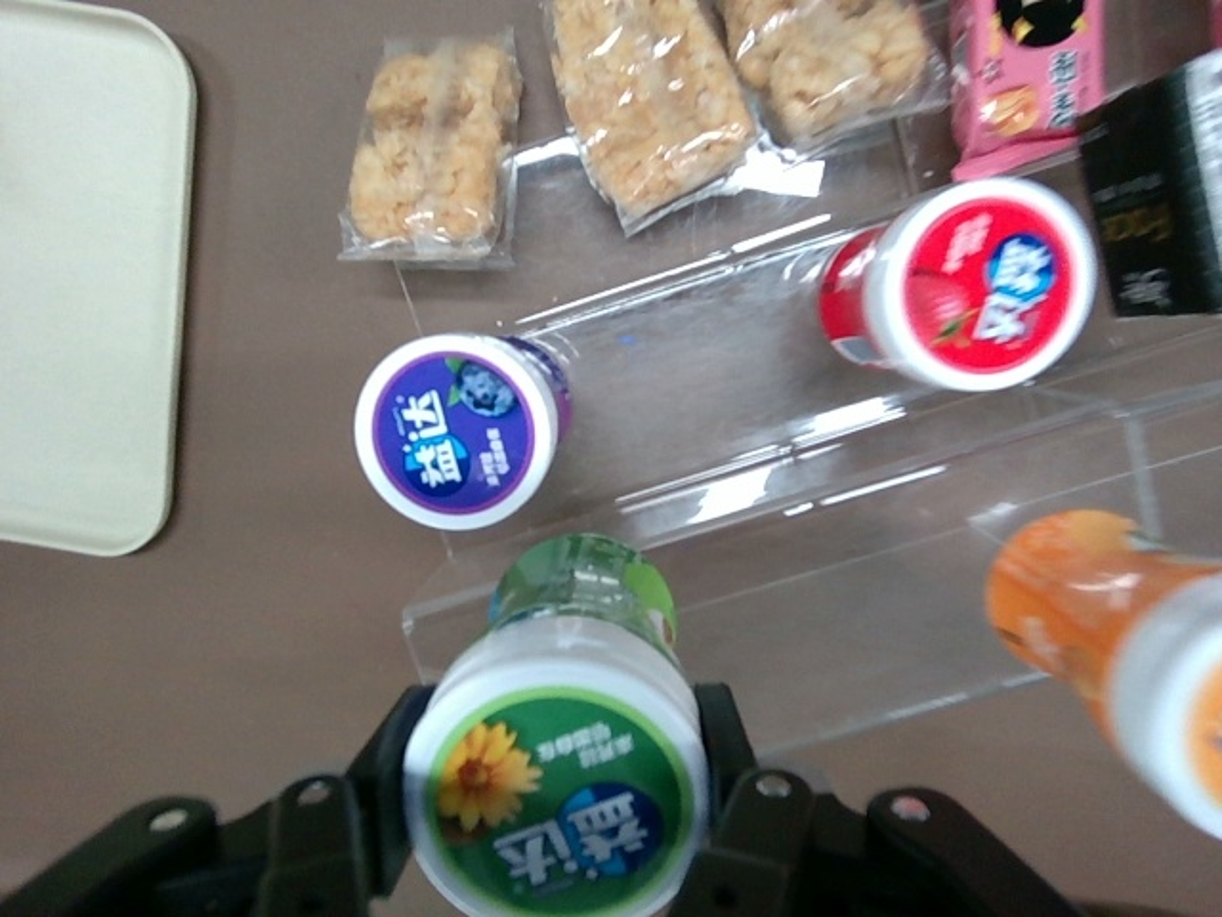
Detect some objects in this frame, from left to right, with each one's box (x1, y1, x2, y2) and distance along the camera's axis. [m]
white plastic tray: [0, 0, 195, 556], 0.356 m
pink snack package: [951, 0, 1106, 180], 0.278 m
orange gum bottle: [987, 510, 1222, 837], 0.180 m
black box: [1077, 52, 1222, 317], 0.220 m

